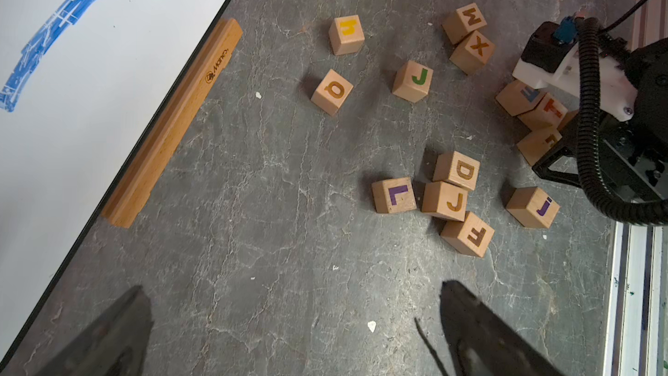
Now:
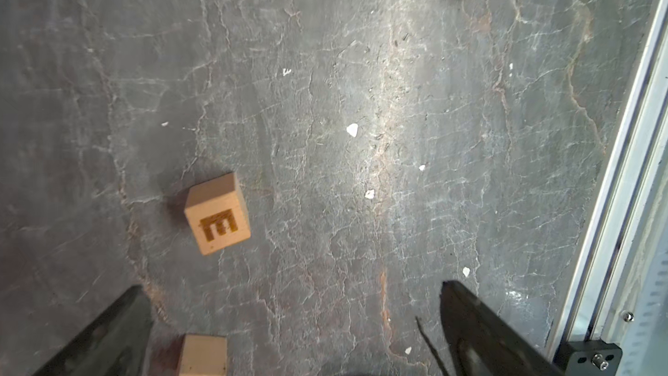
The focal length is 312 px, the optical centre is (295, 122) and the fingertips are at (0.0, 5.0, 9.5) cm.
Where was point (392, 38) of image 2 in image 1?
[407, 266]
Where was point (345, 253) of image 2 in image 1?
out of view
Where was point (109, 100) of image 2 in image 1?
[228, 252]
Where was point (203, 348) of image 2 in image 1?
out of view
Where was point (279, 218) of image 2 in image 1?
out of view
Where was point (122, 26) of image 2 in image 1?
[252, 212]
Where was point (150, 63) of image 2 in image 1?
[258, 238]
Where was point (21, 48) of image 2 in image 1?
[197, 209]
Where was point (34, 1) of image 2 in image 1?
[215, 187]
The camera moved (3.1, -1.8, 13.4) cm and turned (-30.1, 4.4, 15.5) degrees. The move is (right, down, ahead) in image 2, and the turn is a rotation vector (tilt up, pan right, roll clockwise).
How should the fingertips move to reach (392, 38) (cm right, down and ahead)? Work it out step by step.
Match in image 1: (407, 266)
Lens distortion: small, but non-square pixels can throw off triangulation
Depth by eye ~ 20.8 cm
Right of the camera ~ 6.5 cm
Down from the camera ~ -5.3 cm
From the fingertips = (right, down, depth) - fingertips = (6.5, -5.3, 20.8) - (0.0, 5.0, 9.5) = (6.5, -10.3, 11.3) cm
Between the fingers? no
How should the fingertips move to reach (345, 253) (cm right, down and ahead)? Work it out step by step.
Match in image 1: out of view, so can't triangulate
Depth by eye ~ 23.3 cm
Right of the camera ~ 3.8 cm
Down from the camera ~ 9.2 cm
From the fingertips = (right, down, depth) - fingertips = (3.8, 9.2, 23.3) - (0.0, 5.0, 9.5) = (3.8, 4.2, 13.8) cm
Between the fingers? no
